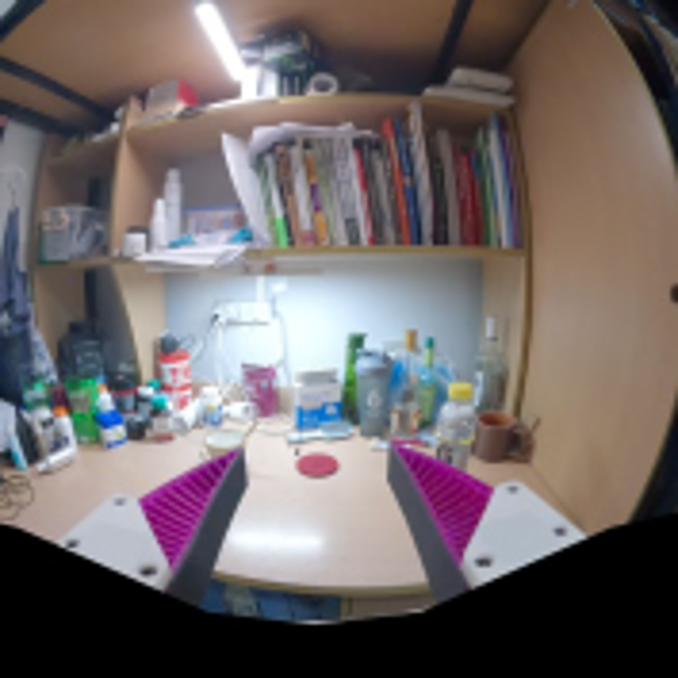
Give me the depth of the surface at [178, 139]. No need to be exact. Answer in a sentence.
=> I'd say 714 mm.
I need to know which is nearer the camera, the surface at [201, 354] or the surface at [277, 534]. Answer in a sentence.
=> The surface at [277, 534] is closer.
what depth is the desk at [316, 530] at
No need to be exact. Tell me briefly.
=> Approximately 502 mm.
depth of the surface at [553, 197]
No need to be exact. Tell me briefly.
=> Maybe 543 mm.
